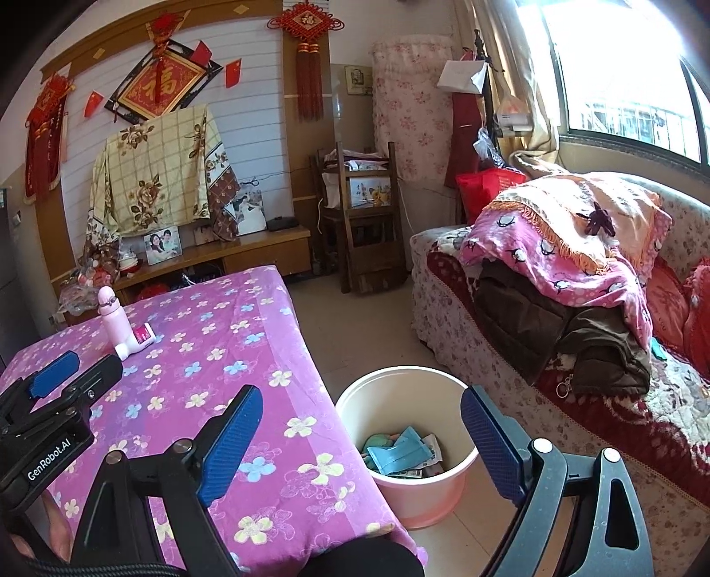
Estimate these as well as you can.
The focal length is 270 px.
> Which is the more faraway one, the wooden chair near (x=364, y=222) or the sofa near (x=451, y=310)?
the wooden chair
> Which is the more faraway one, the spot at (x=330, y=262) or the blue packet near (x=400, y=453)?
the spot at (x=330, y=262)
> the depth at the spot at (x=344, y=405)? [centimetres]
approx. 47.8 cm
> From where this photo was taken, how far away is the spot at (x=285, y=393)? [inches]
approx. 15.4 in
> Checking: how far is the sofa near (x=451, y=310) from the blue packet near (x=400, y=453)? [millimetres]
approx. 509 mm
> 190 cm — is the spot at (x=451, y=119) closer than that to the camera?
yes
